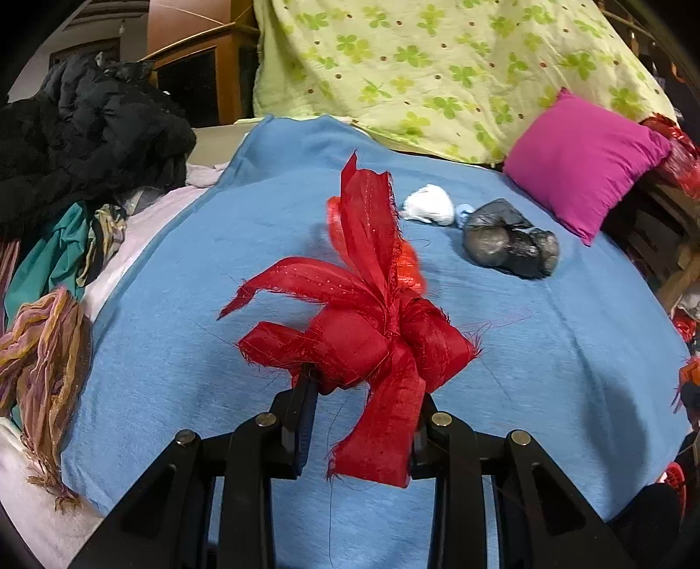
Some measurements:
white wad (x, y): (428,204)
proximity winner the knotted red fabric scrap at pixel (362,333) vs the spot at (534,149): The knotted red fabric scrap at pixel (362,333).
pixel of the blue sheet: (547,371)
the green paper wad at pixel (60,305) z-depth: Green paper wad not found.
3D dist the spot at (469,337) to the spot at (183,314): 26.4 centimeters.
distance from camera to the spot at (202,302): 23.3 centimeters.
